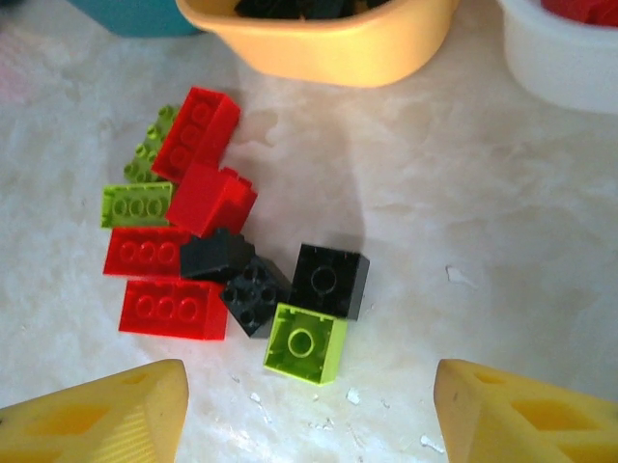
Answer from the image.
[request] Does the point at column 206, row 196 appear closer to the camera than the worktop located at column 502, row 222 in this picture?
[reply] No
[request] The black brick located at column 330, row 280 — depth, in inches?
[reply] 7.2 in
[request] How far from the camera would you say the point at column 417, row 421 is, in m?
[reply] 0.174 m
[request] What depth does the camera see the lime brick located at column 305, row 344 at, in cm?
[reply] 18.5 cm
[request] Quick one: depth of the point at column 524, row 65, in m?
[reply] 0.167 m
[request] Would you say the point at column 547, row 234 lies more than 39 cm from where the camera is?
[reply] No
